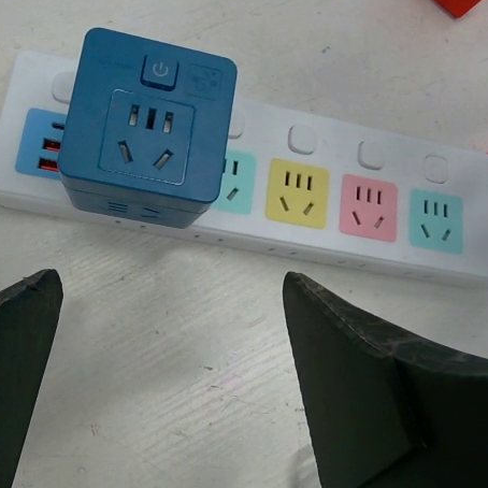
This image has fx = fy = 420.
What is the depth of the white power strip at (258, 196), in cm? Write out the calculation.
Actual span: about 7.9 cm
Edge pixels: (248, 248), (276, 107)
Span in pixels = sqrt((276 - 248)^2 + (248 - 107)^2) = 144 px
Distance = focal length * actual span / span in pixels = 420 * 7.9 / 144 = 23.0 cm
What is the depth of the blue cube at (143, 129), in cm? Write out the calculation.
Actual span: about 5.8 cm
Edge pixels: (68, 114), (225, 147)
Span in pixels = sqrt((225 - 68)^2 + (147 - 114)^2) = 160 px
Distance = focal length * actual span / span in pixels = 420 * 5.8 / 160 = 15.2 cm
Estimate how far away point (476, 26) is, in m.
0.31
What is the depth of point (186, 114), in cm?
15.6
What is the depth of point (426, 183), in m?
0.24
